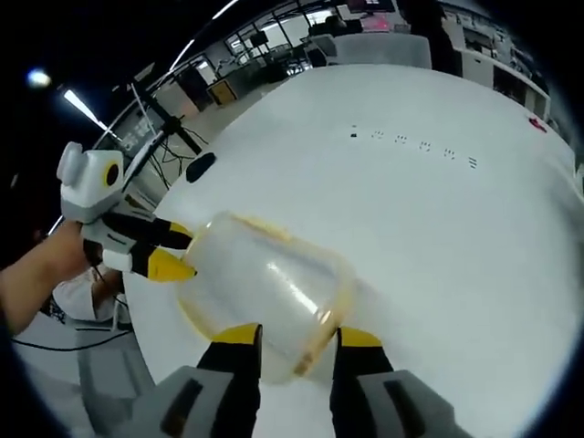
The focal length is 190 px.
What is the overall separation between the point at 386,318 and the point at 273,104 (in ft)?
2.13

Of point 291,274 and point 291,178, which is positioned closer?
point 291,274

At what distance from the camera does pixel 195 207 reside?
387mm

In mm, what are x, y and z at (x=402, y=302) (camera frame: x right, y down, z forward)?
(108, 69, 158)

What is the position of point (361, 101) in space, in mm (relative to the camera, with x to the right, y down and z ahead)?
(160, -306, 353)

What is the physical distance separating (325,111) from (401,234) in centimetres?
34.3

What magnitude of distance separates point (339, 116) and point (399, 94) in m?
0.18

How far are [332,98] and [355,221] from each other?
38.9cm

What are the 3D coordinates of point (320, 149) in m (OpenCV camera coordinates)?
(0.048, -0.146, 0.313)

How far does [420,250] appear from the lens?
173mm

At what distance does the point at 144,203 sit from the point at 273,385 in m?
1.98

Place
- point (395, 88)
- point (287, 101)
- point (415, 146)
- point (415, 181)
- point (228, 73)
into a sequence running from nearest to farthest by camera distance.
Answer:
point (415, 181) → point (415, 146) → point (395, 88) → point (287, 101) → point (228, 73)

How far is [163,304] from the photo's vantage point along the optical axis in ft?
0.95

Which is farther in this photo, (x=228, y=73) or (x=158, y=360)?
(x=228, y=73)

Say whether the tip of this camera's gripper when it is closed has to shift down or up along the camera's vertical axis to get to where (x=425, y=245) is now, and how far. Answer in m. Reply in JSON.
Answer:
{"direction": "up", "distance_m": 0.041}

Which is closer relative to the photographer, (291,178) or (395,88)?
(291,178)

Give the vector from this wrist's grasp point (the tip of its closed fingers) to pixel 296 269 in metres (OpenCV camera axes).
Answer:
(-0.009, -0.015, 0.077)

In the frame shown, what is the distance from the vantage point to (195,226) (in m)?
0.35

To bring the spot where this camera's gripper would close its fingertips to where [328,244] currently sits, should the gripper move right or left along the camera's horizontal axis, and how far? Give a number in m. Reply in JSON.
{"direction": "right", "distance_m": 0.029}

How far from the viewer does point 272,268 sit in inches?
8.54

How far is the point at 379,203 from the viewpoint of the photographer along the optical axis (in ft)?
0.72

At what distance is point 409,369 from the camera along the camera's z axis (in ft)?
0.40

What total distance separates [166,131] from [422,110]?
0.83 meters

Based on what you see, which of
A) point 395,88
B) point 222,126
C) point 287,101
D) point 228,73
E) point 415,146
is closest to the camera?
point 415,146

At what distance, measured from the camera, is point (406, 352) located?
0.13 meters

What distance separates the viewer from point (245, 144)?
0.44 metres

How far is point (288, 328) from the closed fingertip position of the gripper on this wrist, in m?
0.06
